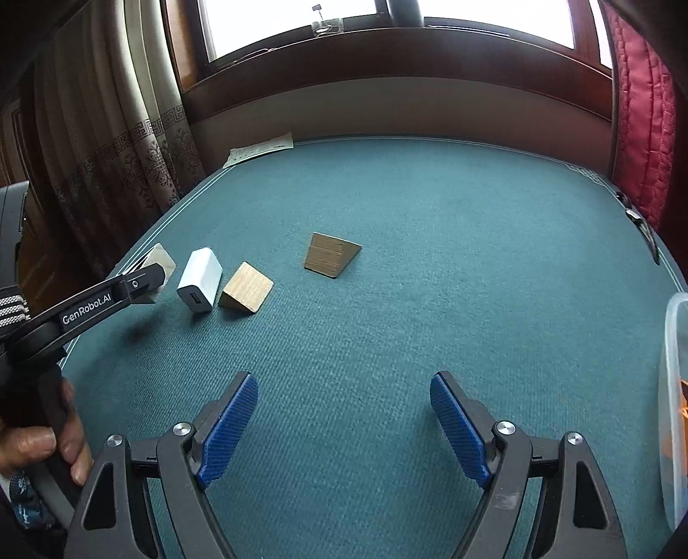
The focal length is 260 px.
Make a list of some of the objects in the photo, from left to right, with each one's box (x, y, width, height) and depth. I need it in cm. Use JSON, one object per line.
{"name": "white power adapter", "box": [177, 247, 45, 66], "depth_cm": 16.8}
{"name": "white paper", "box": [223, 132, 70, 37], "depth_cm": 46.3}
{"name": "wooden triangular block", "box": [304, 233, 58, 45], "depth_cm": 18.8}

